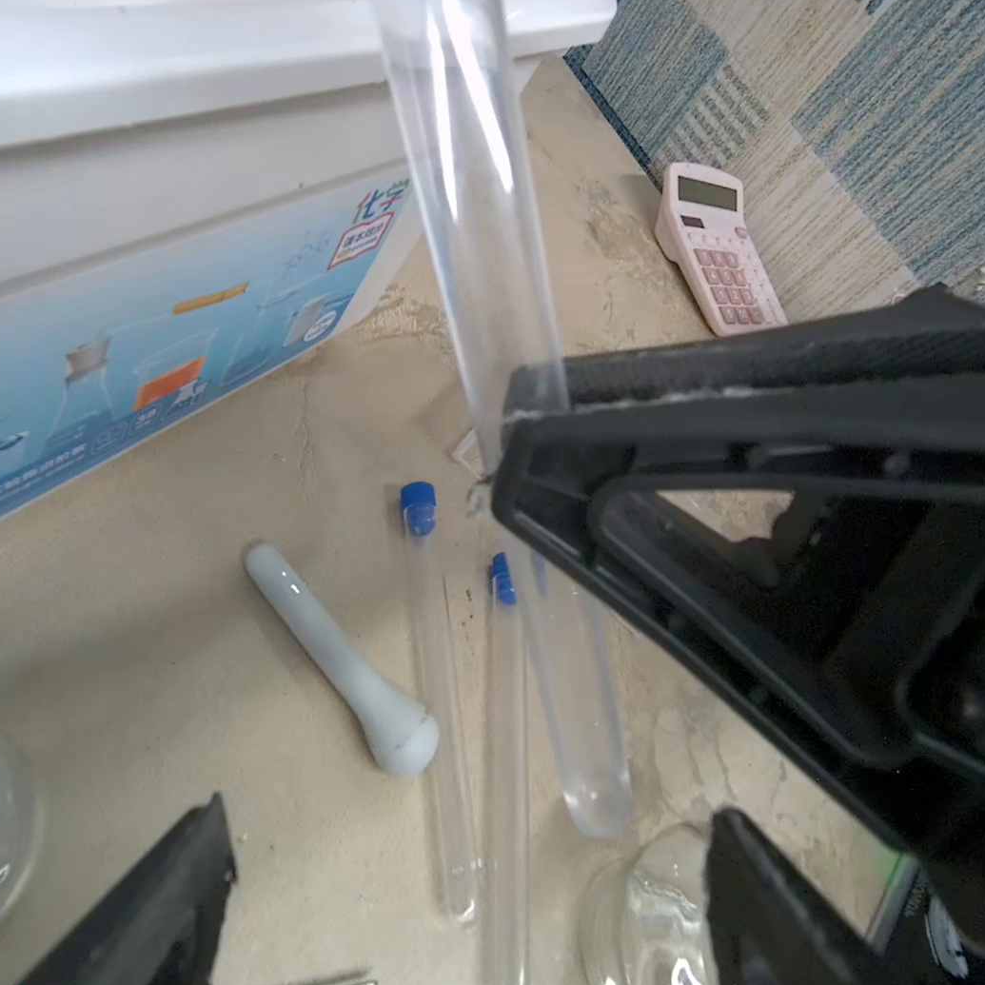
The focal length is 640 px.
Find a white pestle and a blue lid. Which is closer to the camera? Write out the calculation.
White pestle: at (398, 724), depth ~ 22.8 cm
Blue lid: at (417, 494), depth ~ 28.9 cm
Comparison: 22.8 < 28.9
Closer to the camera: white pestle
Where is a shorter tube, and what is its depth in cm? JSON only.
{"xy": [436, 677], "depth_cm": 26.4}
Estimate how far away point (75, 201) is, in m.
0.120
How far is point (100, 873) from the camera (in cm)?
18.5
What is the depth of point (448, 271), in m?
0.084
